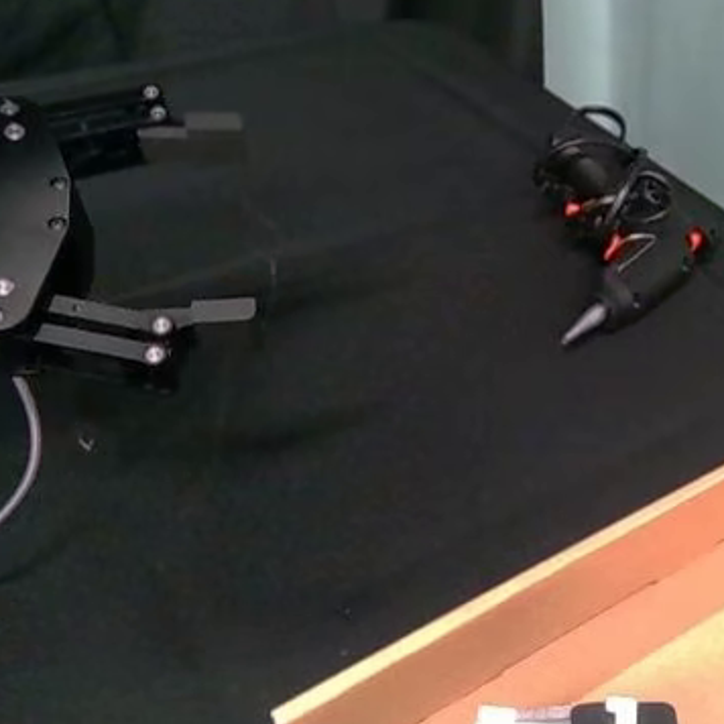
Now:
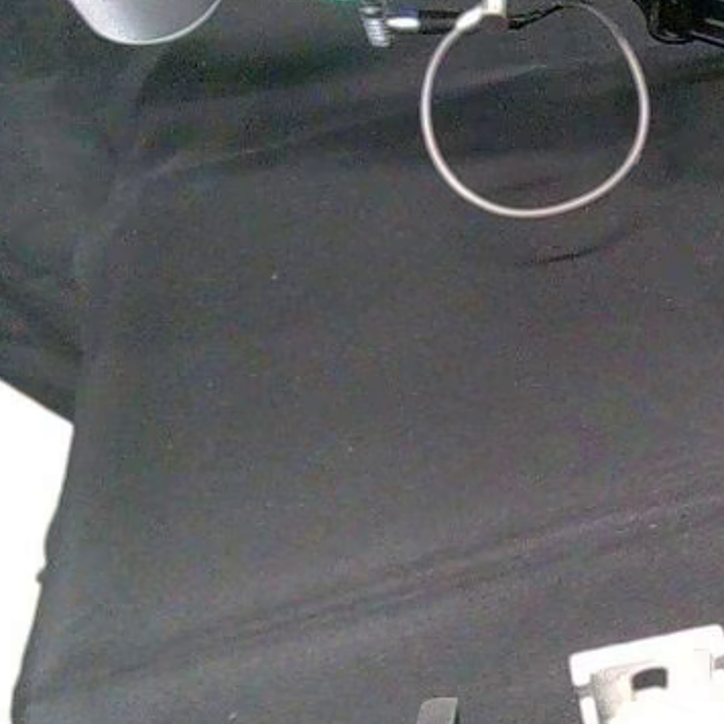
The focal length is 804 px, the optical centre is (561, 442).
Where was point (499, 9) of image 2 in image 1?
out of view
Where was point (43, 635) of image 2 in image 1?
out of view
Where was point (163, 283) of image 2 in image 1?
out of view
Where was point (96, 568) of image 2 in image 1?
out of view
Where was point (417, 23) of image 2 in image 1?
out of view
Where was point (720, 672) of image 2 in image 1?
out of view
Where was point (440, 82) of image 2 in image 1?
out of view
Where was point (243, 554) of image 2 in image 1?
out of view
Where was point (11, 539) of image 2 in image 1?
out of view
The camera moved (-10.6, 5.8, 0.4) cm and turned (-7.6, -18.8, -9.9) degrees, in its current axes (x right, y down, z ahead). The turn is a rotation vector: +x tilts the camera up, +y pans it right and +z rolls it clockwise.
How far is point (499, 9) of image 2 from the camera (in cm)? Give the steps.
Match in image 1: out of view, so can't triangulate
Depth ~ 25.1 cm
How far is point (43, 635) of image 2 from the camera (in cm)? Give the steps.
Match in image 1: out of view, so can't triangulate
Depth ~ 24.8 cm
